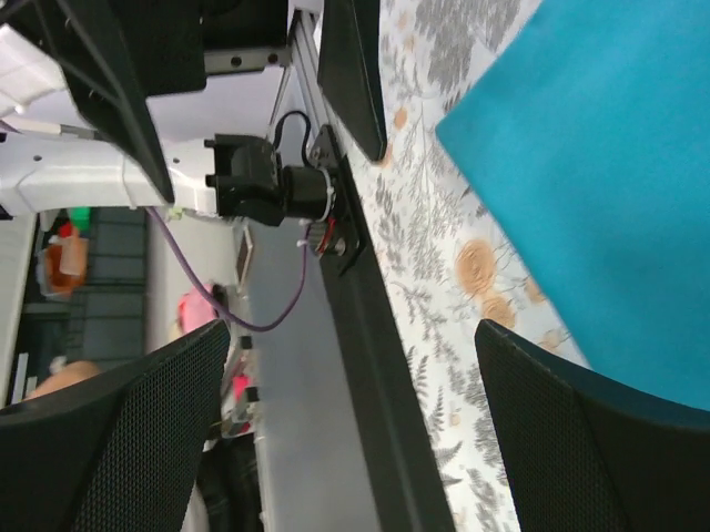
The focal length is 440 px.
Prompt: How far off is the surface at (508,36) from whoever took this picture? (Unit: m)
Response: about 0.290 meters

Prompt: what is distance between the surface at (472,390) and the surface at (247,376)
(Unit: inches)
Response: about 26.0 inches

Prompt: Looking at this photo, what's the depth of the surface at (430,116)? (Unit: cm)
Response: about 36.5 centimeters

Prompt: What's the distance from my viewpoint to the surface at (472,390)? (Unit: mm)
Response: about 313 millimeters

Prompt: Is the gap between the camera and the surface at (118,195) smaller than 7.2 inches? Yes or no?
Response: no

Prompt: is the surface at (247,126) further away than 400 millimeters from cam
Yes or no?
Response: yes

